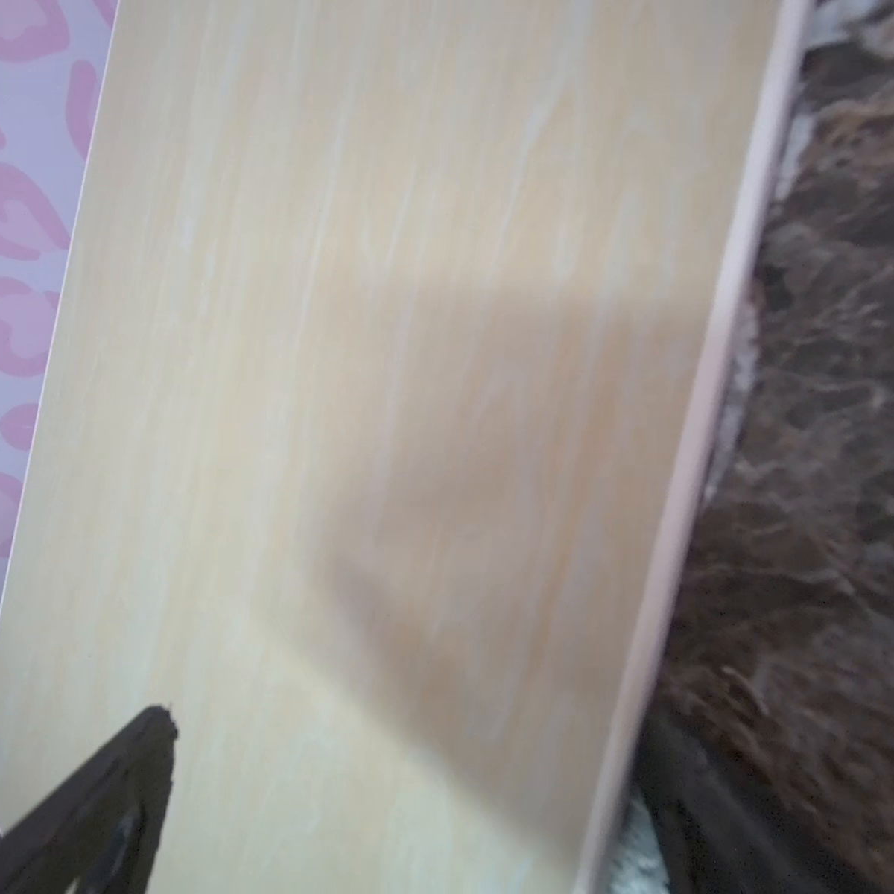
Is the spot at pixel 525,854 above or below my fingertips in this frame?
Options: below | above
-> below
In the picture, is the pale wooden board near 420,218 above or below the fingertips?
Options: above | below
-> above
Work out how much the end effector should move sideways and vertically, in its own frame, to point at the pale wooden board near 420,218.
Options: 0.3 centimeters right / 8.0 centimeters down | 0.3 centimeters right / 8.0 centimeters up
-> 0.3 centimeters right / 8.0 centimeters up
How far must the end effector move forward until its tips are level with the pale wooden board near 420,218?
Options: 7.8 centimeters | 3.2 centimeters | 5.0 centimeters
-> 7.8 centimeters
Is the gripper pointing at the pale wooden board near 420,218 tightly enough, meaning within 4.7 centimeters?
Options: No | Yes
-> No
